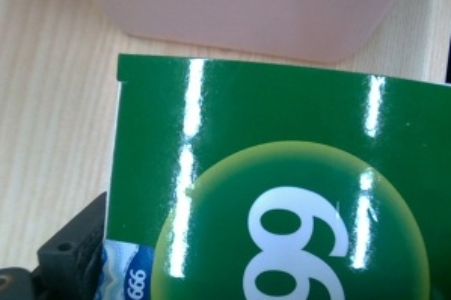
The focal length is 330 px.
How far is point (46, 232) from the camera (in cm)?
18.5
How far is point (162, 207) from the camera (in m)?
0.071
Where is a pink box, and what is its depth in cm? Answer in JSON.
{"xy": [245, 26], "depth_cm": 16.1}
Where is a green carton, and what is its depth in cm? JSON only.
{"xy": [282, 226], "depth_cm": 7.1}
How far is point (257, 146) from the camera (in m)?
0.071
